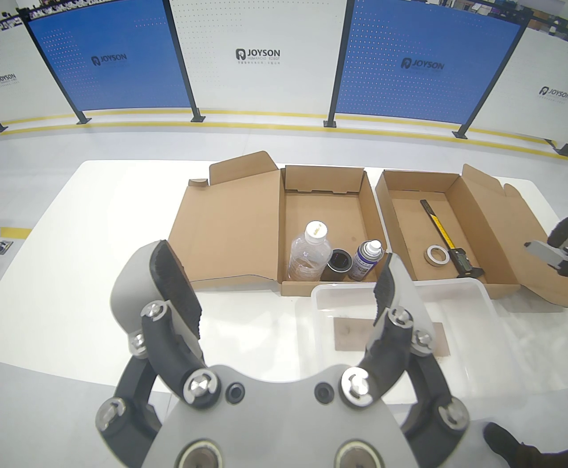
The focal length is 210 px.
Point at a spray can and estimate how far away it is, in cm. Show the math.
Pixel: (367, 255)
Edges: (356, 252), (374, 266)
Size in the image = sqrt((374 - 356)^2 + (266 - 252)^2) = 23 px
Real size: about 4.0 cm
Depth = focal length * real size / size in the image = 210 * 4.0 / 23 = 36.5 cm
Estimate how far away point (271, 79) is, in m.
2.01
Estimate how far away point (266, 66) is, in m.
1.92
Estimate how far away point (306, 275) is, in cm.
37.4
